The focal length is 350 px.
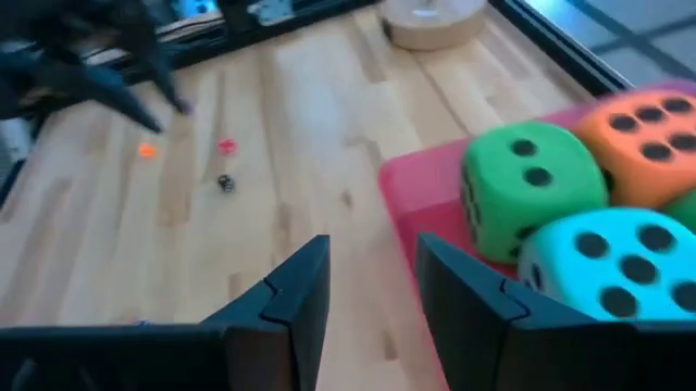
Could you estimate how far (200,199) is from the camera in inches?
15.78

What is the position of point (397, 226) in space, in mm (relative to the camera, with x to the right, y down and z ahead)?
(47, 29, 323)

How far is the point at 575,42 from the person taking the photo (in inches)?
15.69

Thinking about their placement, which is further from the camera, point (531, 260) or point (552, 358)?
point (531, 260)

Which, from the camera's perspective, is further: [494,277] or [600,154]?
[600,154]

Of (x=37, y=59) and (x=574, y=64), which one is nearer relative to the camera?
(x=37, y=59)

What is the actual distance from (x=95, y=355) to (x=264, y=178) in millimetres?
371

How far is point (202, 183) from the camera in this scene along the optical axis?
1.365 ft

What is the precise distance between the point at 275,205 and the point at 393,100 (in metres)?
0.19

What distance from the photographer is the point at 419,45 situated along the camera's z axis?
1.547 feet

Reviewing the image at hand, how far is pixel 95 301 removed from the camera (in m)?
0.35

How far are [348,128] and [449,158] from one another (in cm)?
15.8

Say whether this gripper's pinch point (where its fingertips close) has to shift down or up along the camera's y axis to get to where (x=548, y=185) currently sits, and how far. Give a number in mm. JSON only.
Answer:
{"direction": "up", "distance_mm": 24}

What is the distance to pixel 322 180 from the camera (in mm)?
378

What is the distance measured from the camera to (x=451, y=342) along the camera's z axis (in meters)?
0.08

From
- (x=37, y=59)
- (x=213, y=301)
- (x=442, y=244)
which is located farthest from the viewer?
(x=213, y=301)

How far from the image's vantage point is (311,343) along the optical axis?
3.02 inches

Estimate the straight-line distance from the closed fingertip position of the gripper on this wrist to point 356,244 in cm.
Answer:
21.6

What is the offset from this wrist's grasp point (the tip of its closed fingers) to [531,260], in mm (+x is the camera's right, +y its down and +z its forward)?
(108, 24, 117)

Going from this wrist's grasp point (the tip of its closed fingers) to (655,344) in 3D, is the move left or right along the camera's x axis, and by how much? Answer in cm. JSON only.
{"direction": "right", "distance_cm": 2.0}

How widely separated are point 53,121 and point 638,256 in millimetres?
771

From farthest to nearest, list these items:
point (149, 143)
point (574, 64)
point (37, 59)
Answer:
point (149, 143), point (574, 64), point (37, 59)

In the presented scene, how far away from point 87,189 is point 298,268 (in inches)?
19.55

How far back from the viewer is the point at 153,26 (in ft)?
0.91

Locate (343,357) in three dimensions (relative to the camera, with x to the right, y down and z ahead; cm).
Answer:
(-0.2, 12.4, 26.8)

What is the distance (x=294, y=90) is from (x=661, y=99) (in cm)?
38.5

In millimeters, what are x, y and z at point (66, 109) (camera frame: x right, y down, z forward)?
(-475, -145, 599)
